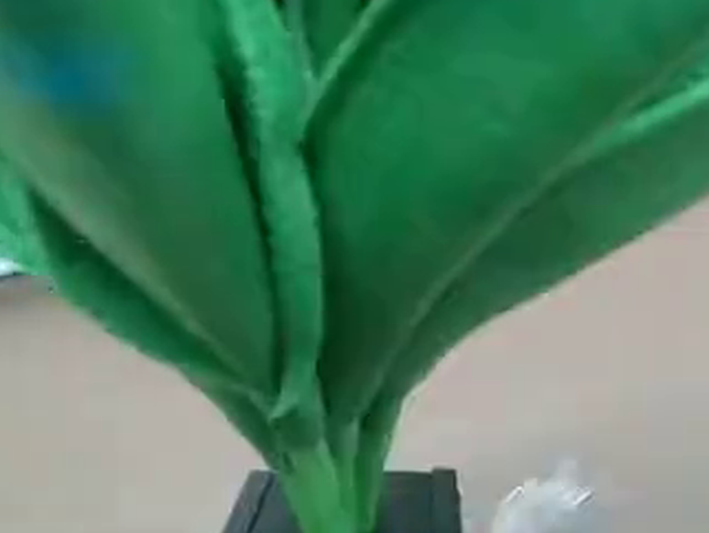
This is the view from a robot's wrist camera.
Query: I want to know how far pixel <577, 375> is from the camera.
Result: Roughly 0.653m from the viewpoint.
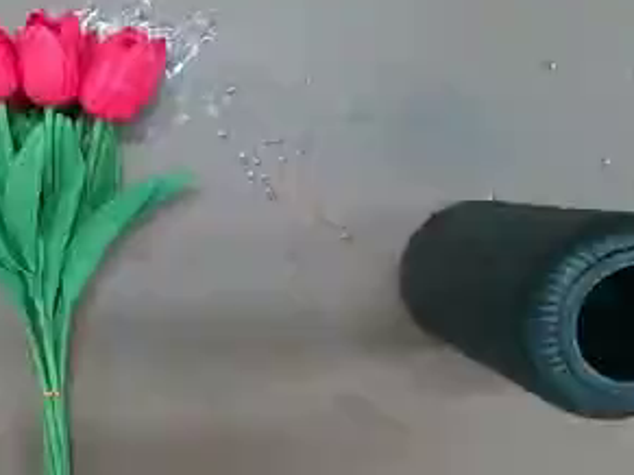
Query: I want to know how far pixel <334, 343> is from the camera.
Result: Roughly 0.568m from the viewpoint.
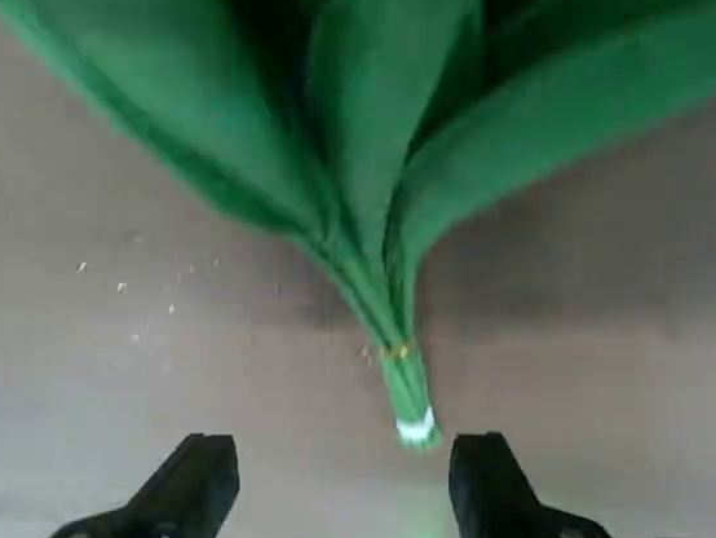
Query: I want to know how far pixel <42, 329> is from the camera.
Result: Roughly 0.256m from the viewpoint.
